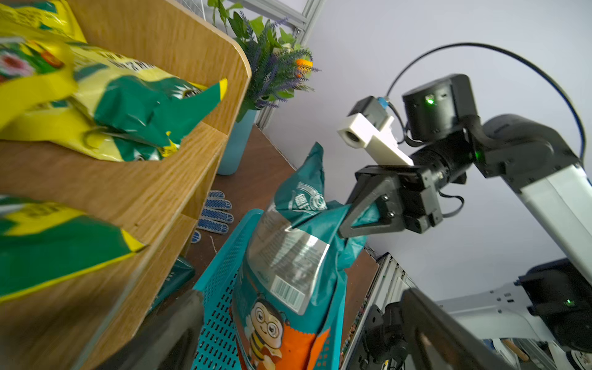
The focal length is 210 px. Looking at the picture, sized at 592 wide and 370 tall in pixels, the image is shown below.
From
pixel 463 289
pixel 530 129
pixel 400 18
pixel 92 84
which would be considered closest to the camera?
pixel 92 84

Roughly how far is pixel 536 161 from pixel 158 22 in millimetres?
375

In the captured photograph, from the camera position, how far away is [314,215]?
215 millimetres

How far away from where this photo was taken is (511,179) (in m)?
0.23

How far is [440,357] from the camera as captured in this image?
73 mm

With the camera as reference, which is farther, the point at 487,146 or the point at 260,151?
the point at 260,151

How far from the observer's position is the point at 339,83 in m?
0.73

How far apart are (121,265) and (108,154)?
7.3cm

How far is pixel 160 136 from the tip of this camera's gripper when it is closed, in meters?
0.13

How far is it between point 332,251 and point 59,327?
0.593 ft

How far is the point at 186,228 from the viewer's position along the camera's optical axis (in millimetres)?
289

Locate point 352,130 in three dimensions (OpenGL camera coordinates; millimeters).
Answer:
(55, 49, -211)

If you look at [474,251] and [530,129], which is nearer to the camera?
[530,129]

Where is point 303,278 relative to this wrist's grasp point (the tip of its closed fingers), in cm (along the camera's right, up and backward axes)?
(0.5, -3.5, -10.3)

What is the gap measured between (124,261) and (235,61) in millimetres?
163

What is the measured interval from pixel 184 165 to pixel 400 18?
28.28 inches

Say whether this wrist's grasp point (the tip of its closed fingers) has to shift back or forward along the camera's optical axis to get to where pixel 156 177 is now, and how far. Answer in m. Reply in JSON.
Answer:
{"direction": "forward", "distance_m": 0.054}

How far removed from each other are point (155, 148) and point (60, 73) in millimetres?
60

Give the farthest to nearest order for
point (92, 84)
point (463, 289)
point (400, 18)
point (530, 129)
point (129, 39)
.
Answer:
point (463, 289)
point (400, 18)
point (530, 129)
point (129, 39)
point (92, 84)

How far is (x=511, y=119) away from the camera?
22.9 centimetres

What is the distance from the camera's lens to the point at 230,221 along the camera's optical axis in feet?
1.72

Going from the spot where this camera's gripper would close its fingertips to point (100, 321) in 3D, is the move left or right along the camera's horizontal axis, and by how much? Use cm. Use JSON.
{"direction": "left", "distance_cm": 8.7}

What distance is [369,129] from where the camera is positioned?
0.21 m

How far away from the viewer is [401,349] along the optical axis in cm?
42.2

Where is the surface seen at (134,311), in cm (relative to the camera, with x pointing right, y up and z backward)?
(-16.6, -12.3, -21.0)

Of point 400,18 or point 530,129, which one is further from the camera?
point 400,18

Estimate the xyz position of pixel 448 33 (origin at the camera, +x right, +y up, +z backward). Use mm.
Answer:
(398, 370, -548)
